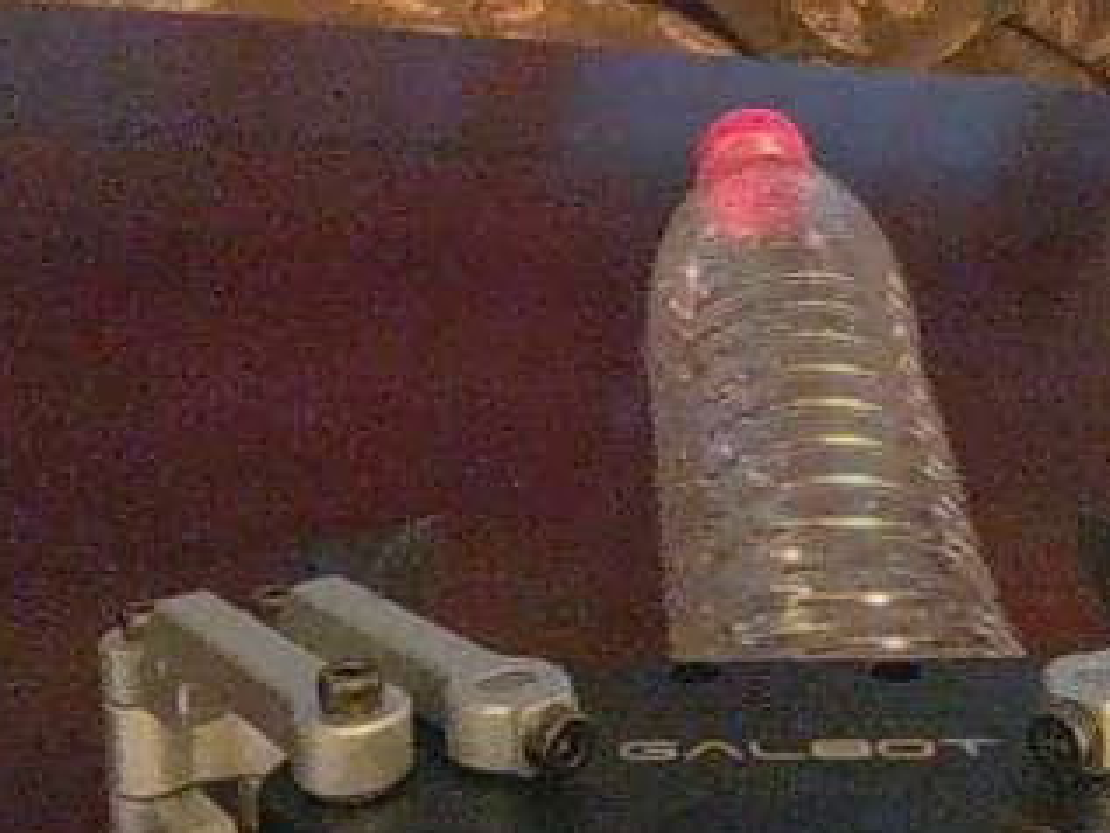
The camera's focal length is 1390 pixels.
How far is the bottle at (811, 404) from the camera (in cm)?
28.2
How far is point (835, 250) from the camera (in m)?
0.313
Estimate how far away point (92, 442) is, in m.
0.290
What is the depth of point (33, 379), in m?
0.300
